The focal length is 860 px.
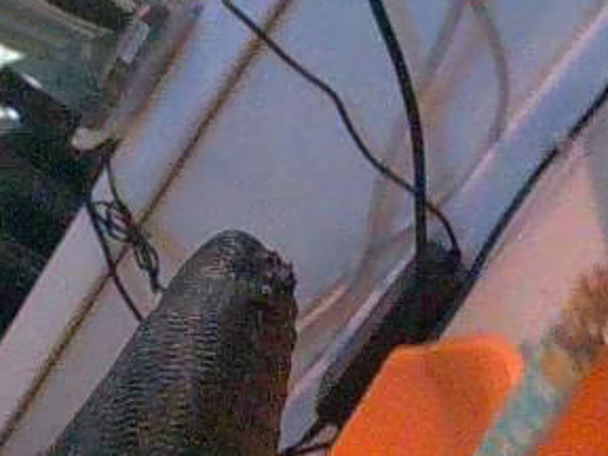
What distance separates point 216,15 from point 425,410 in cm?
31.8

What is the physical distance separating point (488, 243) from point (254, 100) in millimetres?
175

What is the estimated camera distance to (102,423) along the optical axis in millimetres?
71

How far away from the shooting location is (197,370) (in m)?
0.076

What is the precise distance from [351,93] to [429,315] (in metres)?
0.147

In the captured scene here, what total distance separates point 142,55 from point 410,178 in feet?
0.588

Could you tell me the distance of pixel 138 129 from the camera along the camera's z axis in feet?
1.890

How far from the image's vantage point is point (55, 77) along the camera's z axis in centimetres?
66.7

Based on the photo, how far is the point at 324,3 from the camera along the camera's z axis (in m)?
0.518

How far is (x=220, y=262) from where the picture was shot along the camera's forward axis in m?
0.096

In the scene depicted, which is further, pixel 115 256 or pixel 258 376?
pixel 115 256

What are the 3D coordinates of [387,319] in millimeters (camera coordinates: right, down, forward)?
(53, 59, 547)

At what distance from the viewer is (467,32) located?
1.662ft

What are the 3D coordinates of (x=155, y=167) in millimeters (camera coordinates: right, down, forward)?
(-98, -40, 585)

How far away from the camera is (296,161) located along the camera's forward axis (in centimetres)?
56.4

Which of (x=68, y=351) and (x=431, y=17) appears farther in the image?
(x=68, y=351)

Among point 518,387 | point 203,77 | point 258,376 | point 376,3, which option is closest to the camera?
point 258,376

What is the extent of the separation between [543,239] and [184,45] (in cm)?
25.3

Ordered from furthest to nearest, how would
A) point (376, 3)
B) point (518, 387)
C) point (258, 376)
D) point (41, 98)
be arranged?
1. point (41, 98)
2. point (376, 3)
3. point (518, 387)
4. point (258, 376)

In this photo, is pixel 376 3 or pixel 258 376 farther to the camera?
pixel 376 3

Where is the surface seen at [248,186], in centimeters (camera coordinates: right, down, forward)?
(-3.7, -2.7, 58.2)

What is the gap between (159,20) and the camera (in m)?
0.507

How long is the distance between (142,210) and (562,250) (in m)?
0.299
